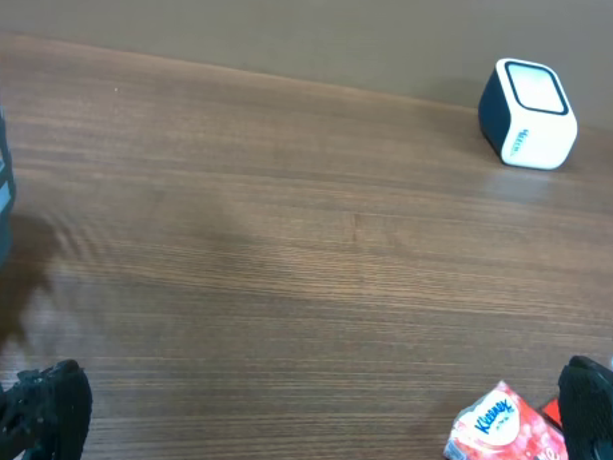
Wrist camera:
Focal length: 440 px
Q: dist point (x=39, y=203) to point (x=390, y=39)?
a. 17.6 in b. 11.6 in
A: a
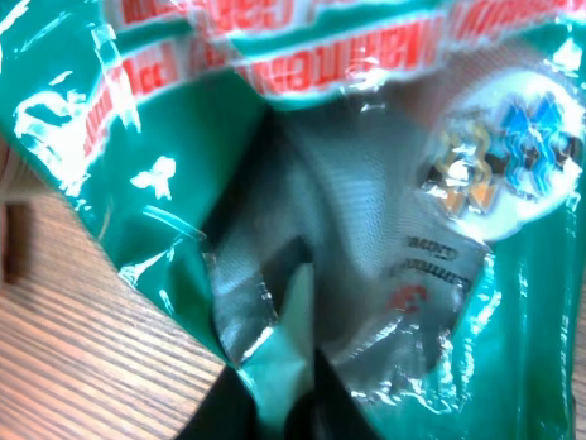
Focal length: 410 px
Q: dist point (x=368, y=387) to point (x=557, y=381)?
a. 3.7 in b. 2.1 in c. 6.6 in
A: b
